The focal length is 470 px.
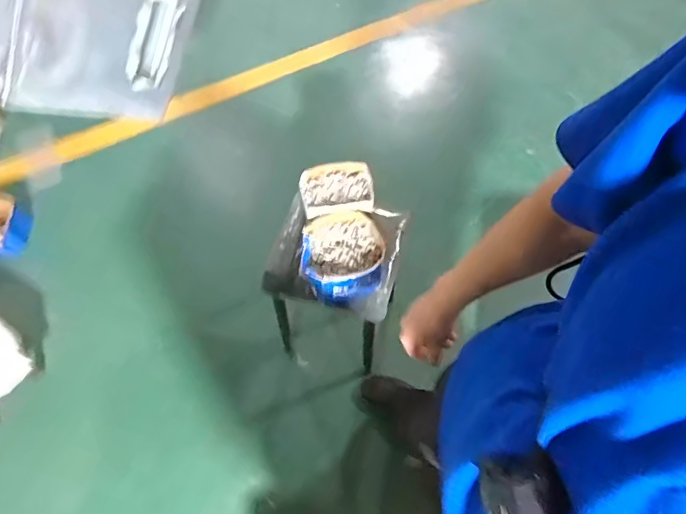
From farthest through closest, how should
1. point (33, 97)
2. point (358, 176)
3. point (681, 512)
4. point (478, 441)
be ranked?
point (358, 176) → point (33, 97) → point (478, 441) → point (681, 512)

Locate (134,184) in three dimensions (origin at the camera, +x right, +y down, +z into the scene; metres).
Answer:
(-0.733, -0.257, 1.654)

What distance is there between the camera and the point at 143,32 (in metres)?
0.859

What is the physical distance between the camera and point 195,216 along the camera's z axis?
1716 mm

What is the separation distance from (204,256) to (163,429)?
618 mm

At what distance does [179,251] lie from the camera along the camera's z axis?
1671mm

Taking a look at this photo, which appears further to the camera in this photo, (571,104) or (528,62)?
(528,62)

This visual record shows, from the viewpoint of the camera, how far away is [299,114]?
1.851m

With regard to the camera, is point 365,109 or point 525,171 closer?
point 525,171

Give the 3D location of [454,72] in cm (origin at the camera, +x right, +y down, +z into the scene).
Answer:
(44.7, -73.7, 187.4)

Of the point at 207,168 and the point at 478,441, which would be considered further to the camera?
the point at 207,168

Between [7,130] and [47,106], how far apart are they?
1.180 metres

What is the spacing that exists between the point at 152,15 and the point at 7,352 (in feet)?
3.166

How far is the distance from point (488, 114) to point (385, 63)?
0.479m

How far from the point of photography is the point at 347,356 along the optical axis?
1.311 meters

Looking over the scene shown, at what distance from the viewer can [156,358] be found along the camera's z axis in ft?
4.797

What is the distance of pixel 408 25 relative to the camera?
85.04 inches

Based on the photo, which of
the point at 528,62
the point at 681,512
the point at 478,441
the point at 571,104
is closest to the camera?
the point at 681,512

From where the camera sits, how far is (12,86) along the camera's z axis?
0.745 meters

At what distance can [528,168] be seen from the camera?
5.517 ft

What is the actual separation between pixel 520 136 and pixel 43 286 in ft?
5.607

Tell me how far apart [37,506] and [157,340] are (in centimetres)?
51.9

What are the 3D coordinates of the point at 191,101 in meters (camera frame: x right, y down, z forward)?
(-0.575, -0.589, 1.776)
